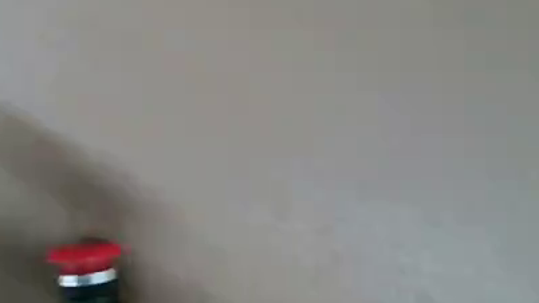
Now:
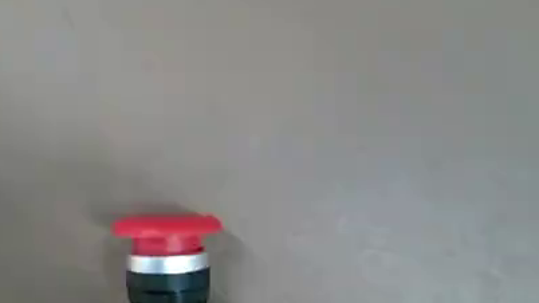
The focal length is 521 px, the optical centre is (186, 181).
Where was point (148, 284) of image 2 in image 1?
[73, 294]
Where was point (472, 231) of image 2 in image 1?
[309, 242]
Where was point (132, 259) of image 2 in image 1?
[60, 277]
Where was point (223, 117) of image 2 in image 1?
[127, 170]
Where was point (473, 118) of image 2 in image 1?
[306, 161]
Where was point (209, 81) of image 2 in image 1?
[116, 145]
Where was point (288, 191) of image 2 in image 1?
[176, 221]
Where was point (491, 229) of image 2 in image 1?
[322, 240]
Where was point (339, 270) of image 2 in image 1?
[215, 275]
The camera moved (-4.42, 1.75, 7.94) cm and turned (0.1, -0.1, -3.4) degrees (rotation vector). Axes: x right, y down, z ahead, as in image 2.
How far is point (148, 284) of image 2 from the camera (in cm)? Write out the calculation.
Match in image 1: (73, 294)
Lens distortion: small
With the camera's turn undone = (73, 294) rotated by (-0.1, 0.1, 3.4) degrees = (67, 288)
Disparity in x = 67 - 148 = -81 px
Pixels from centre = 67 - 186 = -119 px
Depth = (focal length × move right - pixels from centre × move ahead) / disparity = (521 × (-4.42) - (-119) × 7.94) / (-81) = (-2302.82 - (-944.86)) / (-81) = -1357.96 / (-81) = 16.8 cm
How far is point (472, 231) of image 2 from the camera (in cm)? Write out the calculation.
Match in image 1: (309, 242)
Lens distortion: small
With the camera's turn undone = (309, 242) rotated by (-0.1, 0.1, 3.4) degrees = (306, 250)
Disparity in x = 306 - 472 = -166 px
Pixels from centre = 306 - 186 = 120 px
Depth = (focal length × move right - pixels from centre × move ahead) / disparity = (521 × (-4.42) - 120 × 7.94) / (-166) = (-2302.82 - 952.8) / (-166) = -3255.62 / (-166) = 19.6 cm
